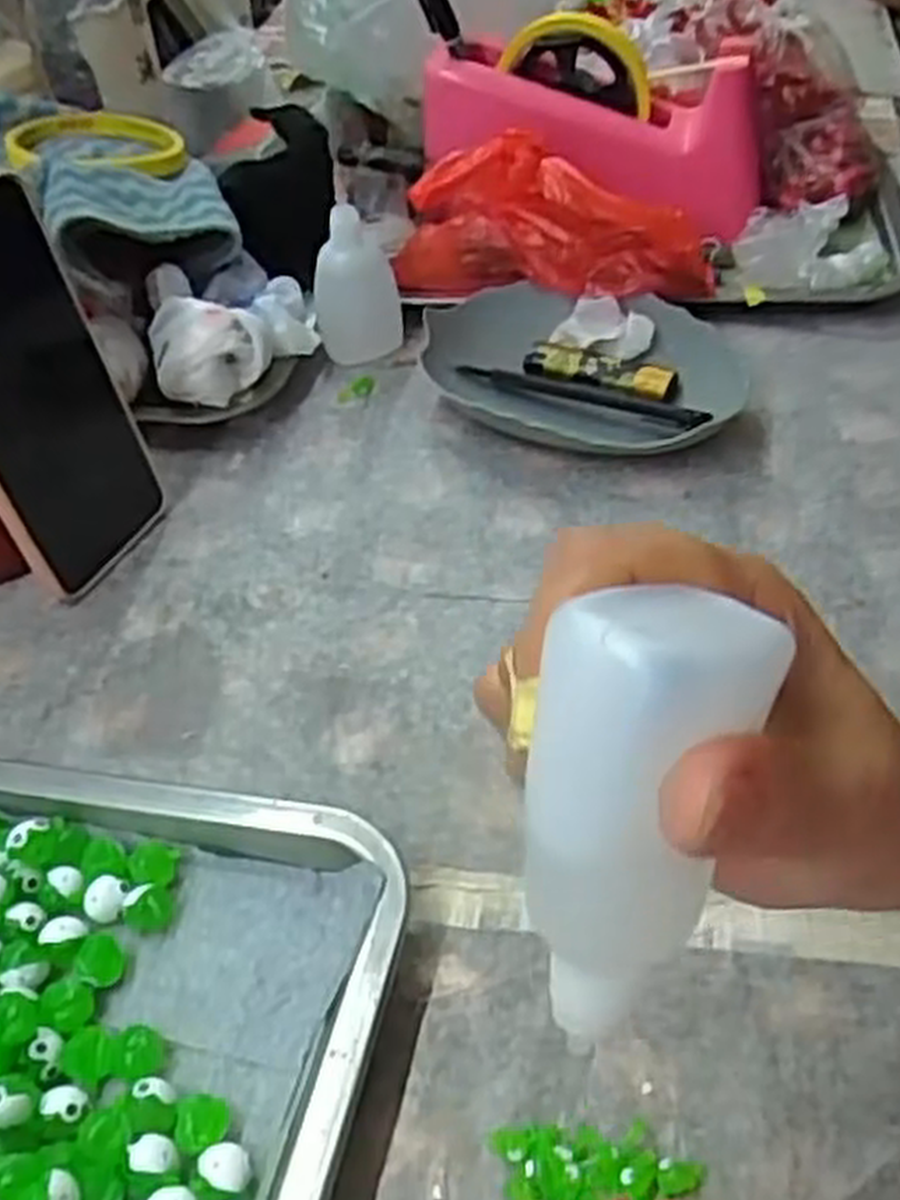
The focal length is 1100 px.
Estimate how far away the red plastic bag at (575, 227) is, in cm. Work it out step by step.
Endpoints: (405, 245), (717, 243)
Real size ≈ 16.7 cm
Apparent size = √((717 − 405)² + (245 − 243)²) = 312 px
Depth = focal length × real size / apparent size = 1100 × 16.7 / 312 = 58.9 cm
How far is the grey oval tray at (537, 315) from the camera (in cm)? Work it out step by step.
Endpoints: (420, 356), (750, 393)
Real size ≈ 16.8 cm
Apparent size = √((750 − 420)² + (393 − 356)²) = 332 px
Depth = focal length × real size / apparent size = 1100 × 16.8 / 332 = 55.7 cm
